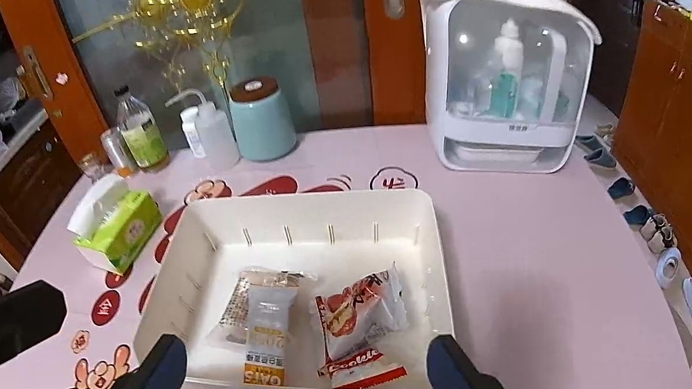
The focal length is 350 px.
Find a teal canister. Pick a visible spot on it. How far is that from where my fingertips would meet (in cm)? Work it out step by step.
Where the fingertips would meet: at (309, 339), depth ~ 12.9 cm
Teal canister: at (262, 118), depth ~ 58.1 cm
Ahead = object depth - fingertip depth = 58.1 - 12.9 = 45.2 cm
Right of the fingertips ~ -7.7 cm
Down from the fingertips ~ -24.7 cm
Distance = sqrt(ahead**2 + right**2 + down**2) = sqrt(45.2**2 + (-7.7)**2 + (-24.7)**2) = 52.1 cm
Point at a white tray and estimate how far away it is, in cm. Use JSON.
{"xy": [345, 236], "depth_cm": 47.5}
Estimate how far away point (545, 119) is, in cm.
43.0
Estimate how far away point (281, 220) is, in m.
0.47
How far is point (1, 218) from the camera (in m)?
1.01
